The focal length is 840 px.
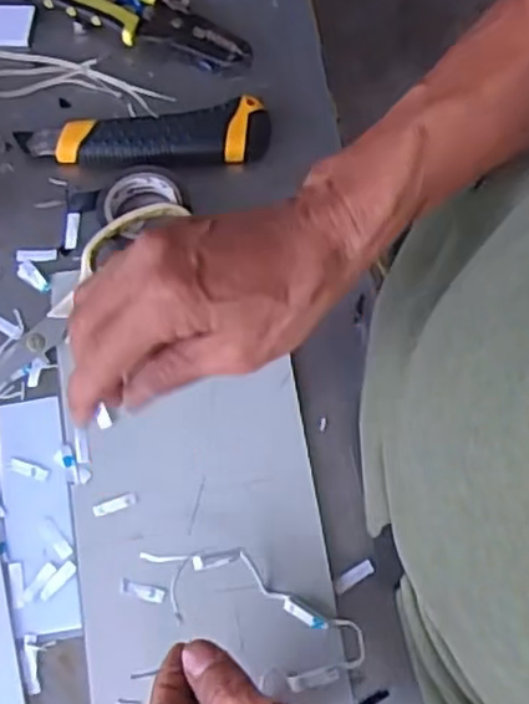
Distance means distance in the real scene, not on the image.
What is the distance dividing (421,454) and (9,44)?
0.42 m

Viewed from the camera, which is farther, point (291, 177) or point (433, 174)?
point (291, 177)

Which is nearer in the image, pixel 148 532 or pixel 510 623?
pixel 510 623

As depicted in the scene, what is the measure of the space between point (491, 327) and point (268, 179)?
277 millimetres

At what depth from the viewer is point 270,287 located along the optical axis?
1.146 ft

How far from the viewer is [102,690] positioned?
44.9cm

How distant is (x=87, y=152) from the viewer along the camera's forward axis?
533 mm

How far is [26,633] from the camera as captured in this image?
1.501 feet

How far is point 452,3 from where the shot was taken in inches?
60.17

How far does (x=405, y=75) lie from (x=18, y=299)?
1140 mm

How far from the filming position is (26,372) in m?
0.50

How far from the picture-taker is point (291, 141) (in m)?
0.55

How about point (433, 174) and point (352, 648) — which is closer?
point (433, 174)

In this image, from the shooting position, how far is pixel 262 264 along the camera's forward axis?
1.139 feet

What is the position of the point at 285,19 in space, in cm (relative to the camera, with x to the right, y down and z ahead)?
(1.4, -23.3, 58.1)

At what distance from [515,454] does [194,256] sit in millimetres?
148

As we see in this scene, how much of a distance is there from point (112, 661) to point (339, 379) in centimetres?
20.4

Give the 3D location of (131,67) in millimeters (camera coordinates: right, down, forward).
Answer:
(-92, -197, 570)

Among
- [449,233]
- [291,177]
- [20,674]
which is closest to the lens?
[449,233]

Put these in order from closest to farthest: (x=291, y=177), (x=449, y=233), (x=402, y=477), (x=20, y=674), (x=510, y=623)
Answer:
(x=510, y=623)
(x=402, y=477)
(x=449, y=233)
(x=20, y=674)
(x=291, y=177)

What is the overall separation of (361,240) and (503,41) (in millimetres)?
101

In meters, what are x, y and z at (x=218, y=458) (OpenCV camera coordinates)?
(-0.027, 0.062, 0.486)

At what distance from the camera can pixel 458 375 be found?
0.31 m
